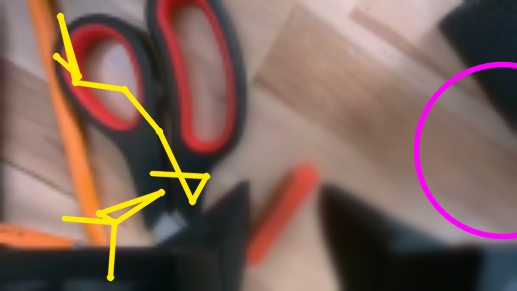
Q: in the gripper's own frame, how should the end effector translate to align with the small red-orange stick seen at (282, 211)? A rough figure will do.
left: 0cm; down: 1cm
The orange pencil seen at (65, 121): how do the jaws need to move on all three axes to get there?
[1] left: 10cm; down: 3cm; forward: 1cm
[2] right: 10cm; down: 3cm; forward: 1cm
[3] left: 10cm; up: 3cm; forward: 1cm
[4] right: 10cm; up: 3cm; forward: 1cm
3
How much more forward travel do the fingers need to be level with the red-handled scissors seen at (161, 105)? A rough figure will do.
1cm
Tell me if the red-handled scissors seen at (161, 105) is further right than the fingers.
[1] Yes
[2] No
2
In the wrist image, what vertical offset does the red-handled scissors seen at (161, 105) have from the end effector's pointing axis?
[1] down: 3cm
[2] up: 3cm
2
